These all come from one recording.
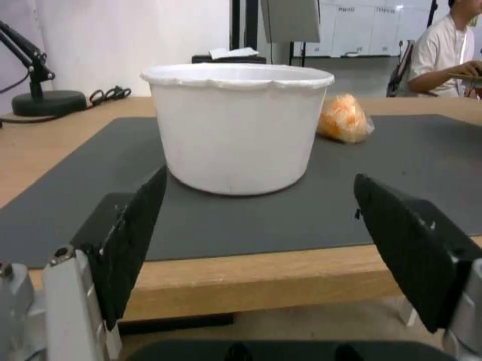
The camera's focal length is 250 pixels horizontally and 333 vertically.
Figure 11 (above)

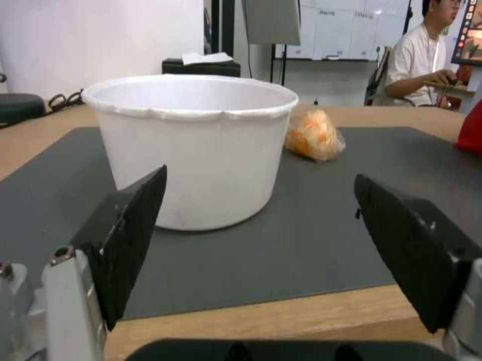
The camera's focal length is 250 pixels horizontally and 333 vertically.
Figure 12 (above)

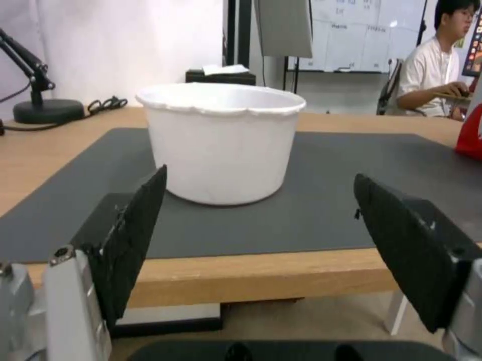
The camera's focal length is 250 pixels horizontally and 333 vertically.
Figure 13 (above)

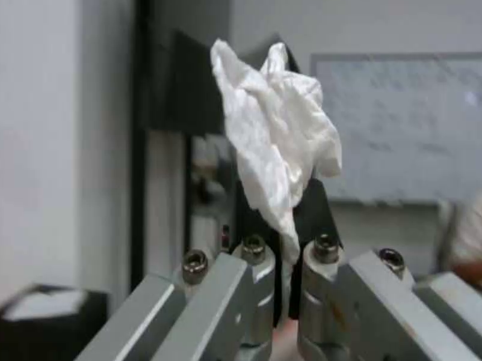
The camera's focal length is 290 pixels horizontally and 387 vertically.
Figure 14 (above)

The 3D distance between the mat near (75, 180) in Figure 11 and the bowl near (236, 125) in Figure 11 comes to 212 millimeters.
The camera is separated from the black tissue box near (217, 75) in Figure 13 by 686 millimeters.
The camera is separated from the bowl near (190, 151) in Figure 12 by 206 millimeters.
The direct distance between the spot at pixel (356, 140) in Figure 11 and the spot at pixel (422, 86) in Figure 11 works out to 1781 millimeters.
